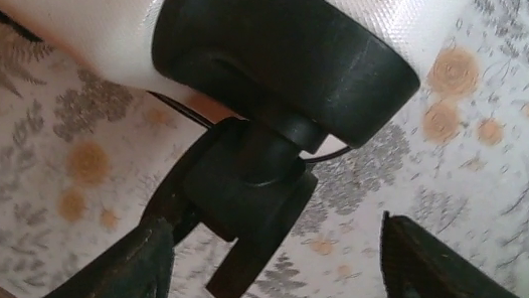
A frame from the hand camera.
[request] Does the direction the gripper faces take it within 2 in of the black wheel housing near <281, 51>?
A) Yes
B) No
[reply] A
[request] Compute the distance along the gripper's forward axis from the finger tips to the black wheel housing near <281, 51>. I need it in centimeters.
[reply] 2.8 cm
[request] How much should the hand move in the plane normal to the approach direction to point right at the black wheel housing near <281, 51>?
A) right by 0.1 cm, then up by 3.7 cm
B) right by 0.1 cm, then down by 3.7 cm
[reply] A
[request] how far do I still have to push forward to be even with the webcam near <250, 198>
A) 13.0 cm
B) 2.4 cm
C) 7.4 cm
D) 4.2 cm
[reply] B
